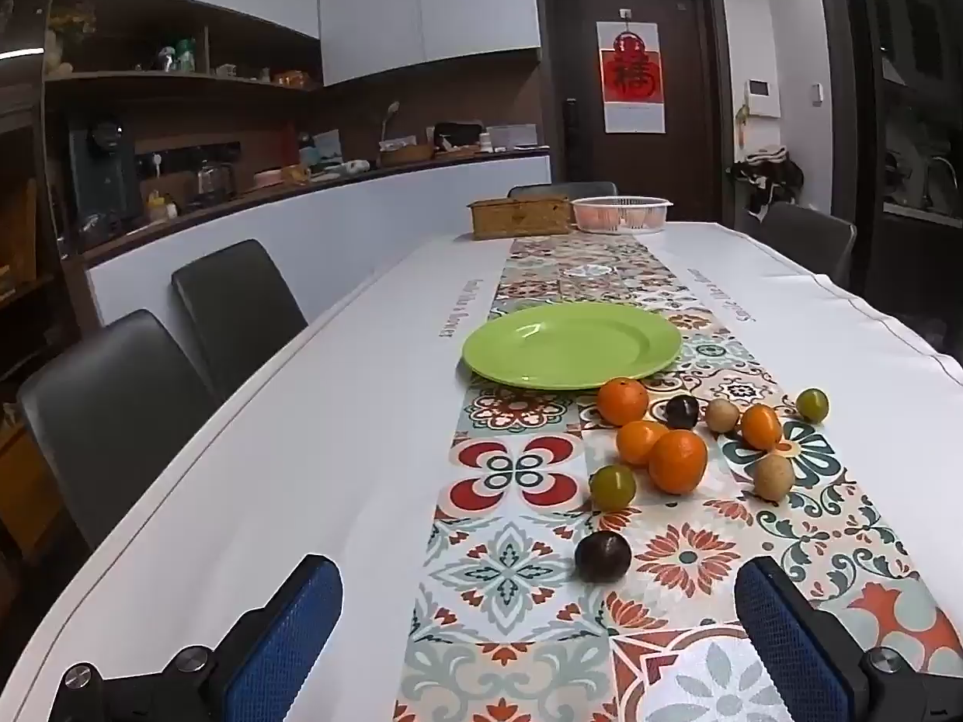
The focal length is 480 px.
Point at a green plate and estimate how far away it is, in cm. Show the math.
Position in the image: (563, 346)
Opposite edges: (462, 352), (680, 339)
Size in the image = sqrt((680 - 462)^2 + (352 - 339)^2) = 218 px
True size: about 21.6 cm
Depth = focal length * true size / size in the image = 480 * 21.6 / 218 = 47.6 cm
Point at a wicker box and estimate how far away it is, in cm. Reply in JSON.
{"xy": [502, 216], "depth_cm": 113.9}
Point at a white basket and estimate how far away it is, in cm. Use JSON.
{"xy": [592, 213], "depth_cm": 112.4}
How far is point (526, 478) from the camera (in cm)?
32.0
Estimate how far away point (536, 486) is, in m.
0.31
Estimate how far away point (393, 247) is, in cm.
207.5
